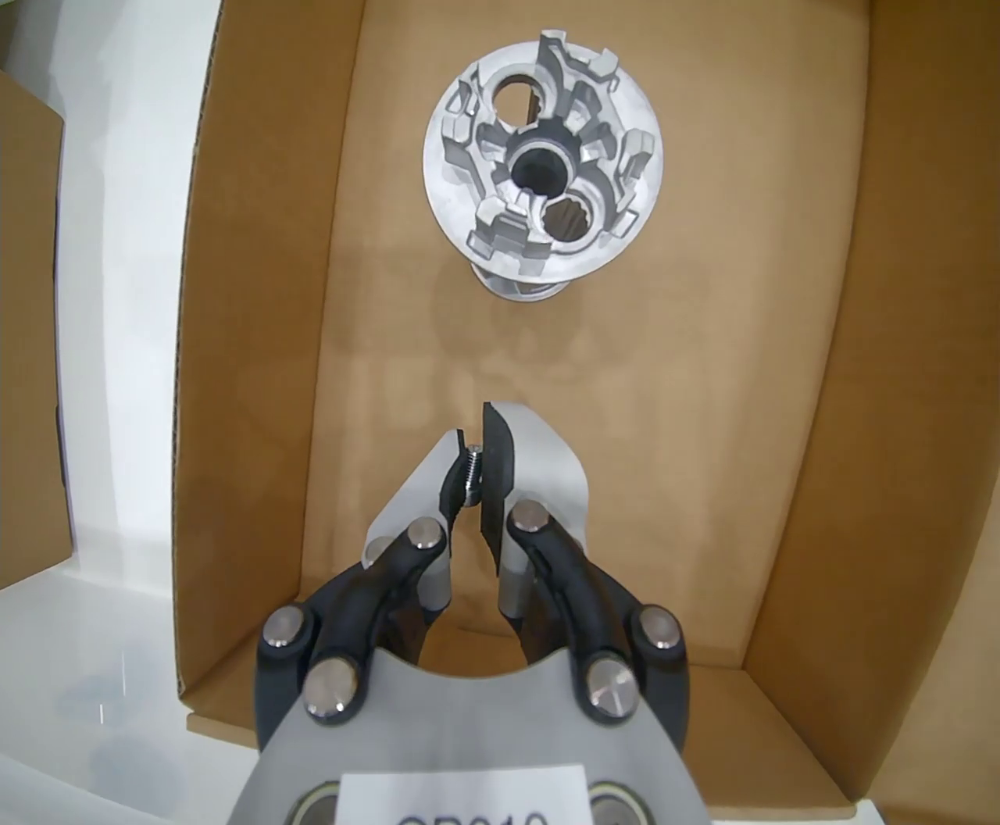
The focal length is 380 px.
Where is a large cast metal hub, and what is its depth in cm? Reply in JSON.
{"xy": [543, 205], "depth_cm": 9.3}
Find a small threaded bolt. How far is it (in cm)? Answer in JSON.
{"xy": [469, 468], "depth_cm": 11.8}
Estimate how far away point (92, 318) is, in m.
0.16
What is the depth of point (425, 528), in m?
0.09
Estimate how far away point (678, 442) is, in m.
0.16
